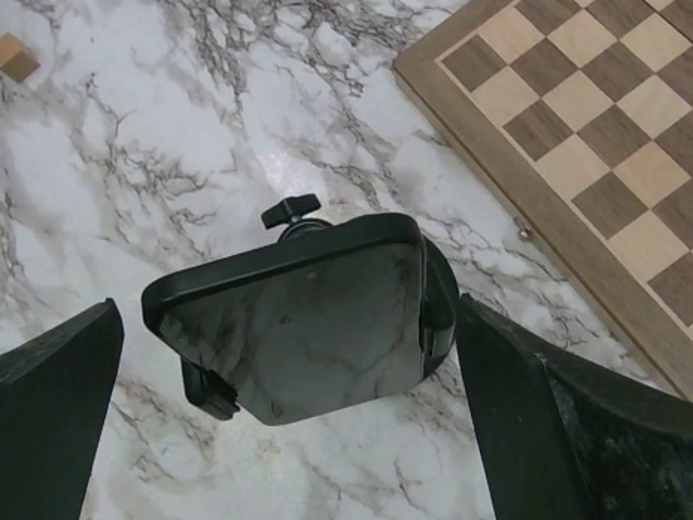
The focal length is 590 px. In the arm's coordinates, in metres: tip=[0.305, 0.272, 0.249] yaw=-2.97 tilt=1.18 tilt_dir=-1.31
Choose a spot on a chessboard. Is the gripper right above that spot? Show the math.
Chessboard: pixel (607, 85)
Spot straight below the gripper: (287, 314)
Offset right in the image ≈ 0.148 m
Offset up in the image ≈ 0.165 m
Image right, in the arm's axes = (cos(yaw), sin(yaw)) = (cos(-2.97), sin(-2.97)) = (-0.985, -0.171)
Image up, in the arm's axes = (-sin(yaw), cos(yaw)) = (0.171, -0.985)
Move = offset right * image right + offset up * image up = 0.148 * (-0.985, -0.171) + 0.165 * (0.171, -0.985) = (-0.118, -0.188) m
Goal = tip + move = (0.305, 0.272) + (-0.118, -0.188) = (0.187, 0.084) m
Distance to move = sqrt((-0.118)^2 + (-0.188)^2) = 0.222 m
Lined up (within 0.02 m)? 0.222 >= 0.02, so no
